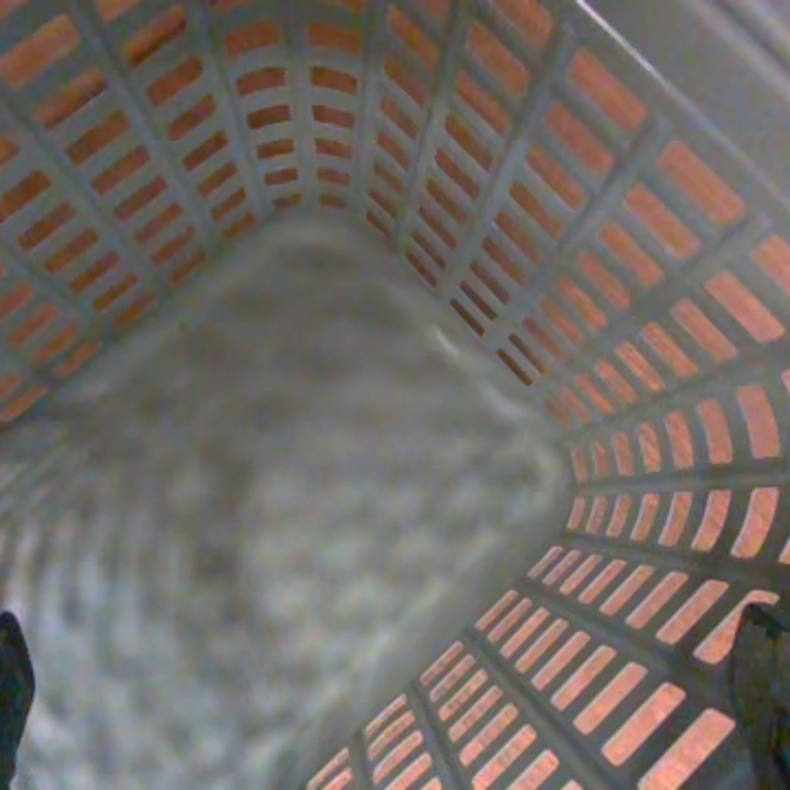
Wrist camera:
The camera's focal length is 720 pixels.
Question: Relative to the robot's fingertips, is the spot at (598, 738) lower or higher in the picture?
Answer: Lower

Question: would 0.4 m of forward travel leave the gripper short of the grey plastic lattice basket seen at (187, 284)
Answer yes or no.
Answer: No

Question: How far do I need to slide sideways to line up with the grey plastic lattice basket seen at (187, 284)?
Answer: Left 4 in

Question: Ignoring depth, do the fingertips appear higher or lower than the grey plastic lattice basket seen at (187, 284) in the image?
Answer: Lower

